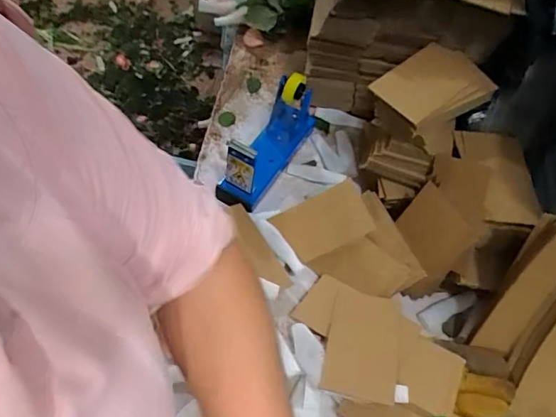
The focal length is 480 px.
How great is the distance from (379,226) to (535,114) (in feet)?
0.87

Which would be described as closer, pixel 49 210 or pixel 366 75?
pixel 49 210

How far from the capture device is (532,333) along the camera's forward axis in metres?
0.56

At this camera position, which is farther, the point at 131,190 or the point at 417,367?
the point at 417,367

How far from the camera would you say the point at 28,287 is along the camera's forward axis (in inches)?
7.85

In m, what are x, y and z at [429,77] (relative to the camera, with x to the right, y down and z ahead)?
(0.205, -0.178, 0.651)

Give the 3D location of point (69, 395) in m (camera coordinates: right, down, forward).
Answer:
(-0.092, 0.082, 0.208)

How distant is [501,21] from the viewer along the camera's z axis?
66.6 centimetres

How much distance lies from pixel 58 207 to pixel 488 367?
0.55 m

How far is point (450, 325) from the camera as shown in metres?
0.65

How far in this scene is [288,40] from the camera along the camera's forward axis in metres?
1.04

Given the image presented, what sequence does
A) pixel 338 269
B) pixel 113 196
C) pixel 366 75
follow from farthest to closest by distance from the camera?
pixel 366 75 > pixel 338 269 > pixel 113 196

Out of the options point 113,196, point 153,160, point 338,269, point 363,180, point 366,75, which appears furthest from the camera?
point 366,75

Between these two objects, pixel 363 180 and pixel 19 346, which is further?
pixel 363 180

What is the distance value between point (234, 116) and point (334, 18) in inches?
9.20

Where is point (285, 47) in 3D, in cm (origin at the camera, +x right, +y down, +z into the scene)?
(1.5, -34.8, 102.8)

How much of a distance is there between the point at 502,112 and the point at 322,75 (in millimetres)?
299

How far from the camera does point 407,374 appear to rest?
0.54m

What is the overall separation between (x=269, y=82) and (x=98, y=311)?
0.77m

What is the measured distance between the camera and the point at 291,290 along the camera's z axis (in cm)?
64.1

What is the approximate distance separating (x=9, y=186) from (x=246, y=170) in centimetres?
46.5

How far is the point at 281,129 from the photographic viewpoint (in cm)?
79.1

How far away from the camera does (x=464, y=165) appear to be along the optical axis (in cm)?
60.1
